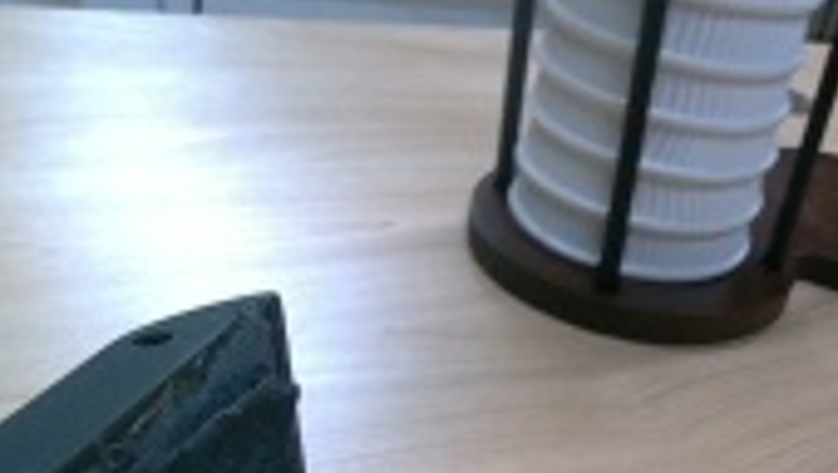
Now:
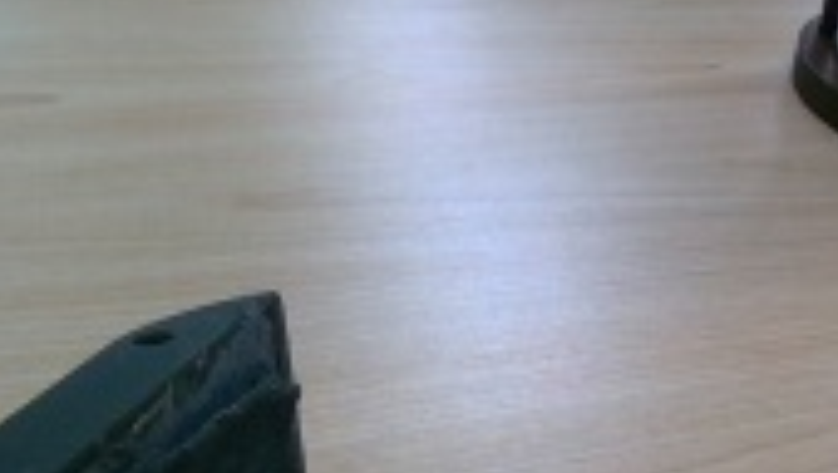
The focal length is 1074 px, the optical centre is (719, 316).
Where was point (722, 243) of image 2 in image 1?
[371, 424]
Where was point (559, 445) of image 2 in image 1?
out of view
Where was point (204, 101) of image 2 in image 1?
out of view
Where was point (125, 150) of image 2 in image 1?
out of view
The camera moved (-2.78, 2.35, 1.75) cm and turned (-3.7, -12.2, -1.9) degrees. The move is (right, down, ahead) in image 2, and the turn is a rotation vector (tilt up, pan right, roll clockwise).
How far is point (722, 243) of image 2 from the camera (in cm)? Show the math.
Same point in image 1: (371, 424)
Lens distortion: small
Without the rotation = (371, 424) rotated by (3.7, 12.2, 1.9) degrees = (610, 344)
Parallax in x = 610 - 722 = -112 px
Pixels from centre = 610 - 719 = -109 px
Depth = (focal length · move right - pixels from centre · move ahead) / parallax = (1074 · (-2.78) - (-109) · 1.75) / (-112) = (-2985.72 - (-190.75)) / (-112) = -2794.97 / (-112) = 25.0 cm
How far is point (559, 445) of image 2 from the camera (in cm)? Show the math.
Same point in image 1: out of view, so can't triangulate
Depth by eye ≈ 18.3 cm
